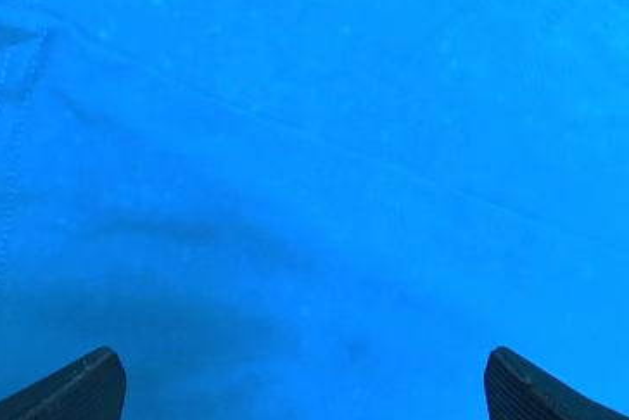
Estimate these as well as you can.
What's the spacing between the jaw tips and the cloth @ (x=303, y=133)? No need to be exact.

It measures 9 cm.

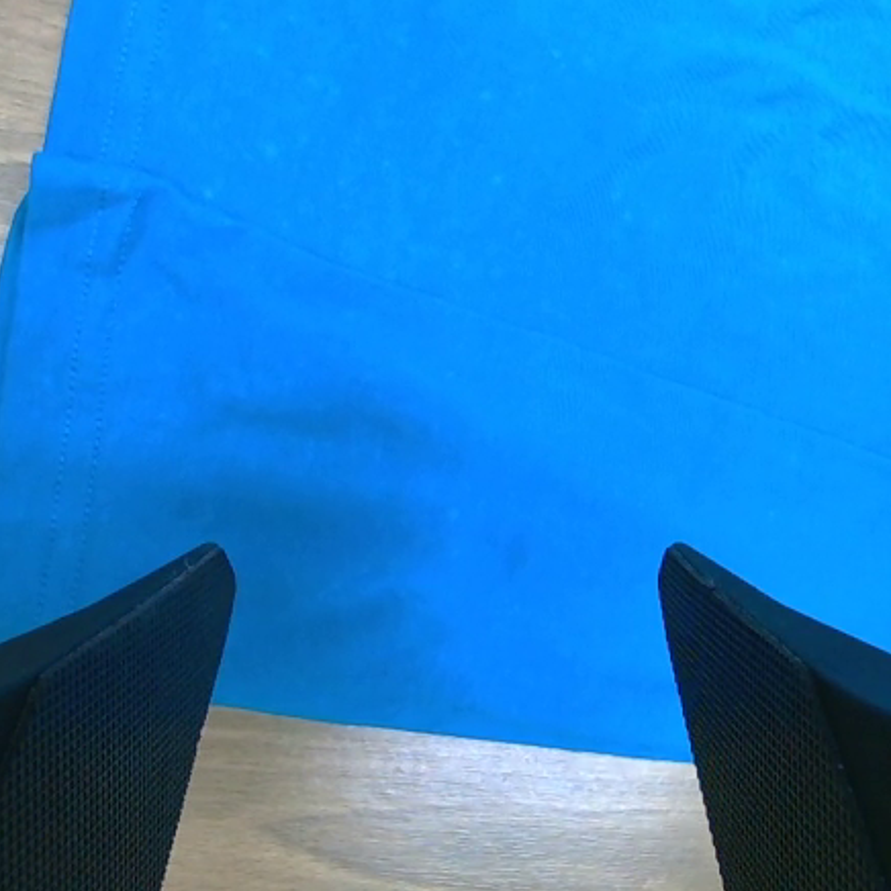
What's the spacing between the jaw tips and the cloth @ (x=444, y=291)? No need to be exact.

It measures 9 cm.

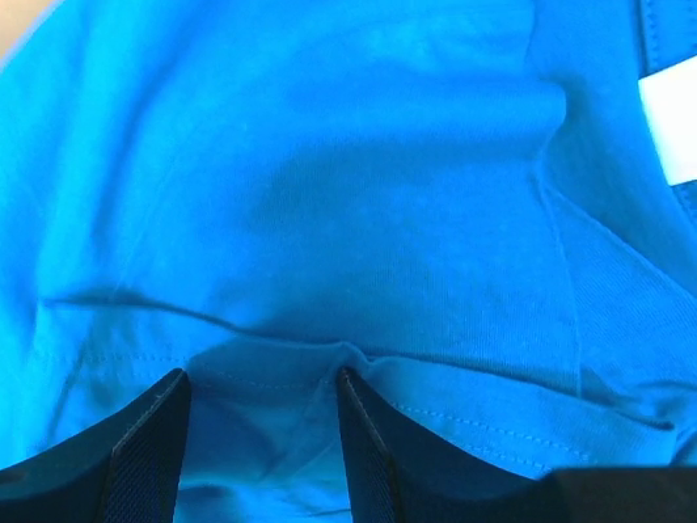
What's the spacing between the jaw tips and the white neck label? No need to be exact.

It measures 13 cm.

